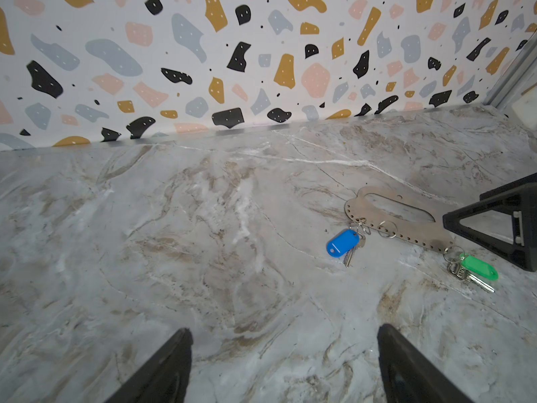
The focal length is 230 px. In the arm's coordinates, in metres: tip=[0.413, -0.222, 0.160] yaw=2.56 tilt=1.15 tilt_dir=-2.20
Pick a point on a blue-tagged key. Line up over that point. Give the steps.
Blue-tagged key: pixel (343, 242)
Going straight down, the gripper lands at: (266, 380)
Offset right in the picture: about 0.095 m
Offset up in the picture: about 0.134 m
Picture right, in the arm's axes = (cos(yaw), sin(yaw)) = (cos(2.56), sin(2.56)) = (-0.836, 0.549)
Picture up, in the arm's axes = (-sin(yaw), cos(yaw)) = (-0.549, -0.836)
Move = offset right * picture right + offset up * picture up = 0.095 * (-0.836, 0.549) + 0.134 * (-0.549, -0.836) = (-0.153, -0.060) m
New position = tip + move = (0.413, -0.222) + (-0.153, -0.060) = (0.260, -0.282) m
Distance to move = sqrt((-0.153)^2 + (-0.060)^2) = 0.164 m
Lined up already (within 0.02 m)? 0.164 >= 0.02, so no
